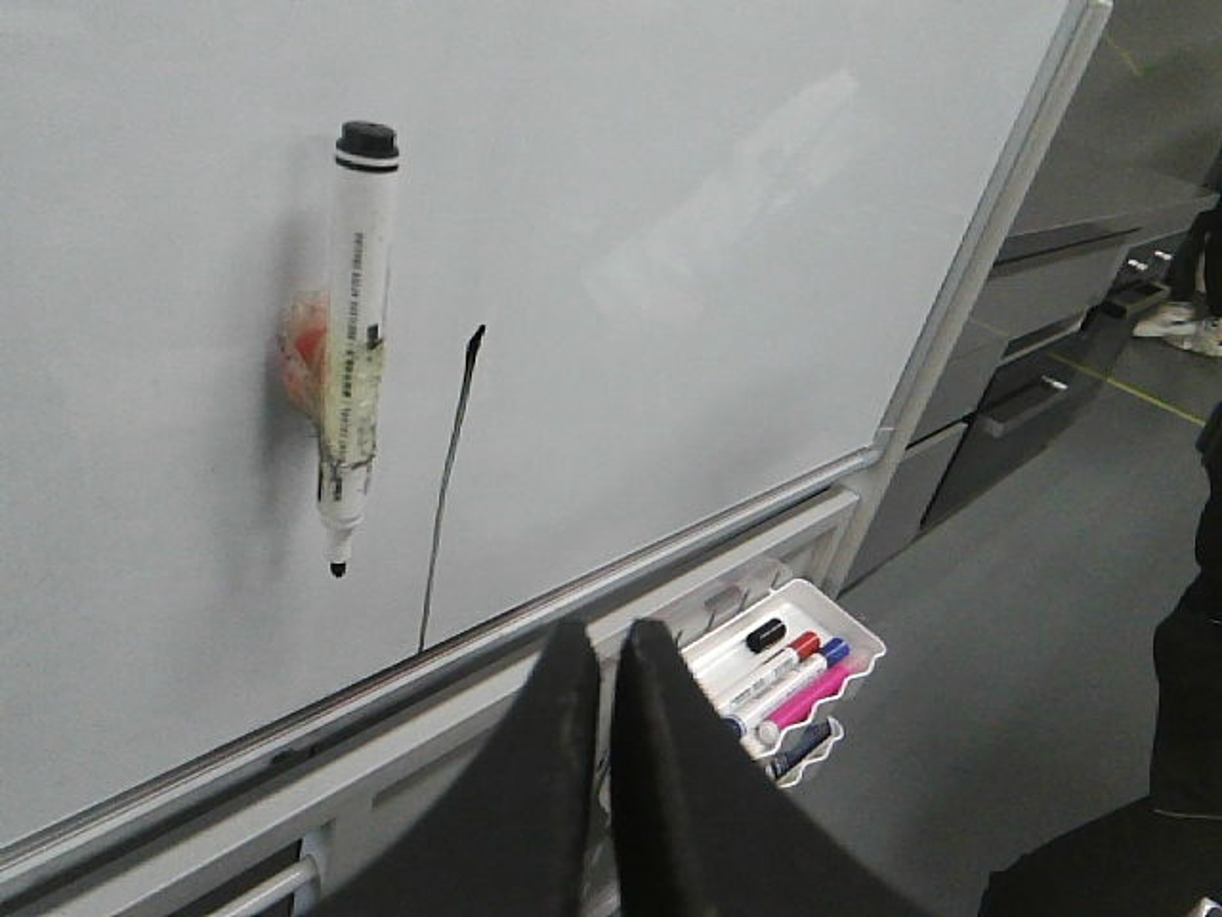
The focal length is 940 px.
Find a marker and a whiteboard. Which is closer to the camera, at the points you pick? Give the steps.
Marker: pixel (367, 153), depth ≈ 23.4 cm
Whiteboard: pixel (697, 209), depth ≈ 37.5 cm
Depths: 23.4 < 37.5
Answer: marker
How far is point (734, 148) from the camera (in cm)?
37.3
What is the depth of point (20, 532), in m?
0.23
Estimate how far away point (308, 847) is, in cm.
41.0
